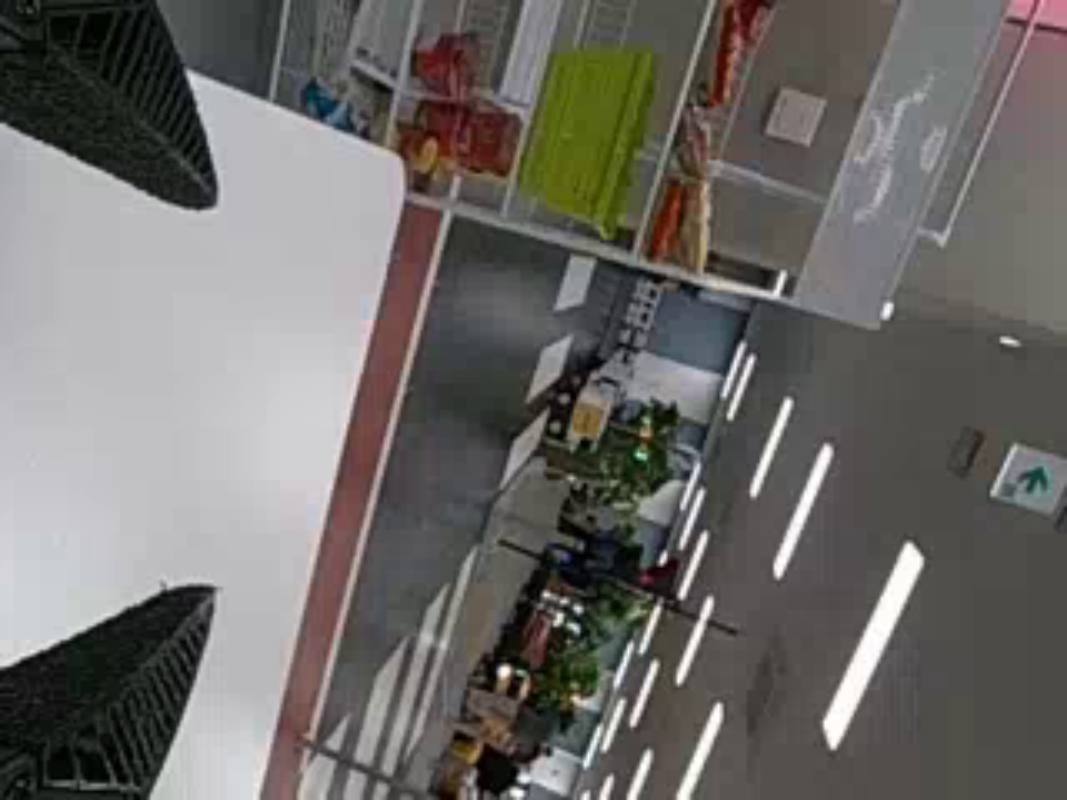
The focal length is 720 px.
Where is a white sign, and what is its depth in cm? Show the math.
Pixel: (1025, 481)
Endpoints: (1024, 505), (1042, 451)
Apparent size = sqrt((1042 - 1024)**2 + (505 - 451)**2) = 57 px
Actual size ~ 21.9 cm
Distance = focal length * actual size / apparent size = 720 * 21.9 / 57 = 276.6 cm
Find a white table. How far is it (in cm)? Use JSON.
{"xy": [135, 385], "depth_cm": 32.7}
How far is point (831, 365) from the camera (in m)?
7.185
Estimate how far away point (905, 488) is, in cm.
443.5
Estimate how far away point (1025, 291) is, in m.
1.857
